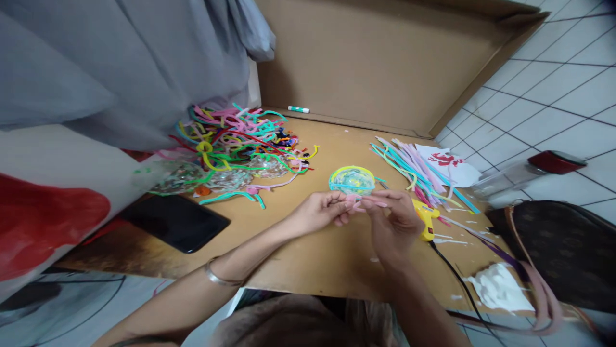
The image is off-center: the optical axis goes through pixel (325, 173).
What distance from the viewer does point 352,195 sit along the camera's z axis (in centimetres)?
24.7

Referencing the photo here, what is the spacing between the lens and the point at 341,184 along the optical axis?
0.318 meters

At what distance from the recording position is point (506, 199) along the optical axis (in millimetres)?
419

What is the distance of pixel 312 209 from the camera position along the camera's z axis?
0.708 ft

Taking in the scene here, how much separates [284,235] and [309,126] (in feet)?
1.941

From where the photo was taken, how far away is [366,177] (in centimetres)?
32.0

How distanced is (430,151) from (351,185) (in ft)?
1.685

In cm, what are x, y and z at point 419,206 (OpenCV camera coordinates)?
(22.6, 10.5, 36.3)

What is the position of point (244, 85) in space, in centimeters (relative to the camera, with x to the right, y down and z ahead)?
(-24.0, -34.3, 44.3)

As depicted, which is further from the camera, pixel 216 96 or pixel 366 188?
pixel 216 96

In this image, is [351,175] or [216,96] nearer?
[351,175]

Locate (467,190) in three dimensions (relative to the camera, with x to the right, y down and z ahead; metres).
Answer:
(0.445, 0.071, 0.473)

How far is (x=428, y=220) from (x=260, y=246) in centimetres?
34.8

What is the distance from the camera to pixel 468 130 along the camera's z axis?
58.2 cm

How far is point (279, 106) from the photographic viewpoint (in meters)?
0.687

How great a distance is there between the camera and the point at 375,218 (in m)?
0.203

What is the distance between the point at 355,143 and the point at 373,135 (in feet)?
0.372

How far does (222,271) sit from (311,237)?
0.138 meters

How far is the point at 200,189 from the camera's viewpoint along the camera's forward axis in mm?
338

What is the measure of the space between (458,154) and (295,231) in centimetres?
72.3
